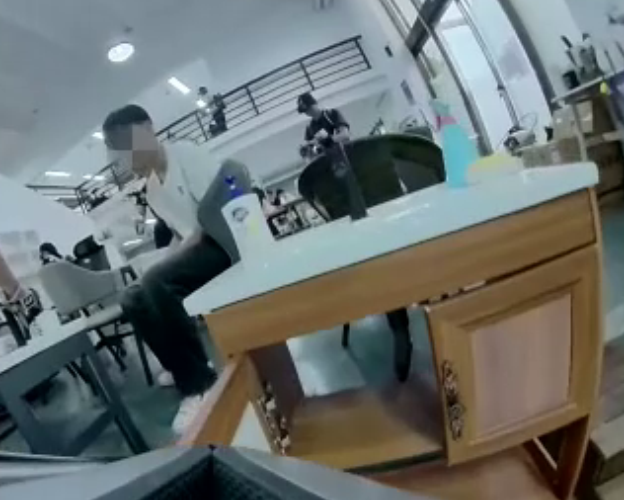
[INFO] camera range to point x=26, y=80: 143.3 inches.
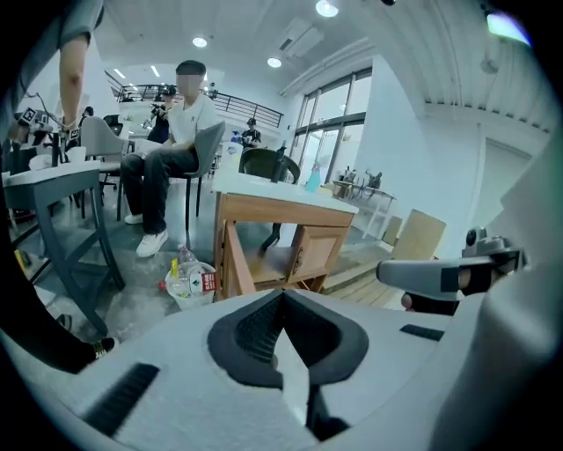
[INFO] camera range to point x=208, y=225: 42.7 inches.
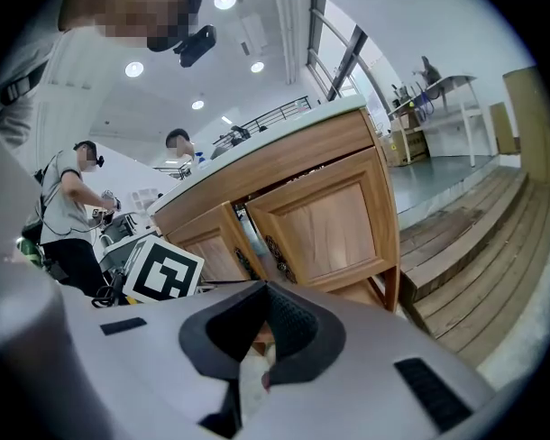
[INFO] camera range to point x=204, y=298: 2.6 inches.
